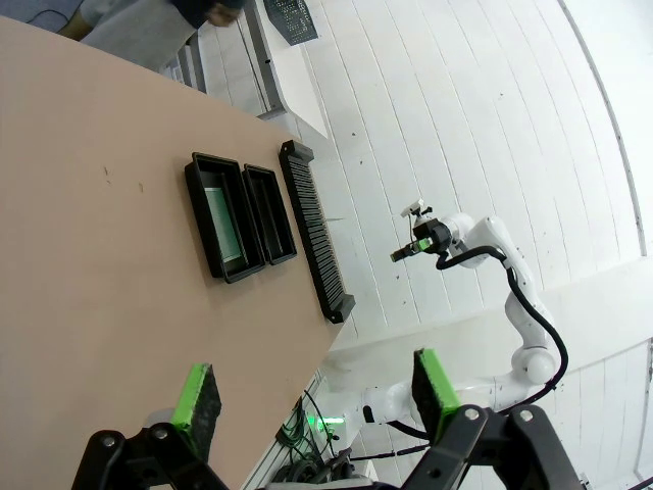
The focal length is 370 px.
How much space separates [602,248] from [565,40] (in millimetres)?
1267

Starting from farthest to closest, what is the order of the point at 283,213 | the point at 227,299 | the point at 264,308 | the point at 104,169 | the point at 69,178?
1. the point at 283,213
2. the point at 264,308
3. the point at 227,299
4. the point at 104,169
5. the point at 69,178

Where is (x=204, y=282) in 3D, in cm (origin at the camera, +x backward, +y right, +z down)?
(-48.1, -16.4, 4.3)

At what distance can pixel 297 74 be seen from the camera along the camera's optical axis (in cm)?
142.7

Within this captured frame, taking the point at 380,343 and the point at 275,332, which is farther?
the point at 380,343

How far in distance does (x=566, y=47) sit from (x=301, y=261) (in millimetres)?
2095

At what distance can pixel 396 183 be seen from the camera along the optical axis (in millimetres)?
2022

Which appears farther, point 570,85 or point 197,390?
point 570,85

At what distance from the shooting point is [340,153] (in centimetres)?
209.1

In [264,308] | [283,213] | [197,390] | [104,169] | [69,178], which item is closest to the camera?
[197,390]

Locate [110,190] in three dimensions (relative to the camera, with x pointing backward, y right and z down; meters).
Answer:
(-0.348, -0.231, -0.064)

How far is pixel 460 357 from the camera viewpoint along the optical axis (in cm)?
195.0

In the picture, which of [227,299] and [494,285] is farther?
[494,285]

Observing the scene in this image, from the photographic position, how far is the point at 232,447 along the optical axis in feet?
1.392

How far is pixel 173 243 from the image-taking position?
43.6 centimetres

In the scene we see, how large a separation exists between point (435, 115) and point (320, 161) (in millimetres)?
718

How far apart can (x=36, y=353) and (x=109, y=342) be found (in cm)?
8.4

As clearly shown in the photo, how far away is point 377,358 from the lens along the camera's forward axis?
6.882 feet

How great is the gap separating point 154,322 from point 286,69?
3.879 feet

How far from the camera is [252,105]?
7.696ft

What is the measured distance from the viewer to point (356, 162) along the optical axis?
207.1 cm

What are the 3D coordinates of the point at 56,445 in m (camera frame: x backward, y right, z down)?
(-0.206, -0.212, 0.154)

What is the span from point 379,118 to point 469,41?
2.464ft
